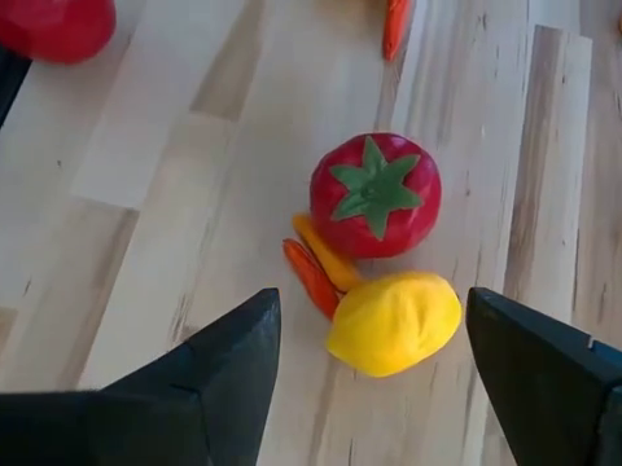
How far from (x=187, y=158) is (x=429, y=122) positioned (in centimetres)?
15.5

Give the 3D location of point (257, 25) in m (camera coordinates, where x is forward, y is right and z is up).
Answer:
(0.284, -0.035, 0.139)

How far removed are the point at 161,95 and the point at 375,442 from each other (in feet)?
0.79

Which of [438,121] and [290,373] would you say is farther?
[438,121]

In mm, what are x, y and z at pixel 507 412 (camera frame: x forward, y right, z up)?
(83, 40, -37)

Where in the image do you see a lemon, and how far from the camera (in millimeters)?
[393, 321], 193 millimeters

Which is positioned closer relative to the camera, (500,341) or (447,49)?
(500,341)

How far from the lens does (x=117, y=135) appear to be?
26.4 cm

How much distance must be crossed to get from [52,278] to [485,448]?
10.17 inches

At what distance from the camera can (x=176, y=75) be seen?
0.27 meters

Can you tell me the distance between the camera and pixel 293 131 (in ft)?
0.88

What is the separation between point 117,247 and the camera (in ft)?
0.81

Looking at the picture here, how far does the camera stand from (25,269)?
243 mm

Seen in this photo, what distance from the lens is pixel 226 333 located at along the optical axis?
7.7 centimetres

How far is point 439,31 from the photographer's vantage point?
287mm

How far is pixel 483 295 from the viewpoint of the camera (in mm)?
97

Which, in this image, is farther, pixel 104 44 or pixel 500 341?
pixel 104 44

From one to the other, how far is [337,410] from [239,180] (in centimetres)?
14.4
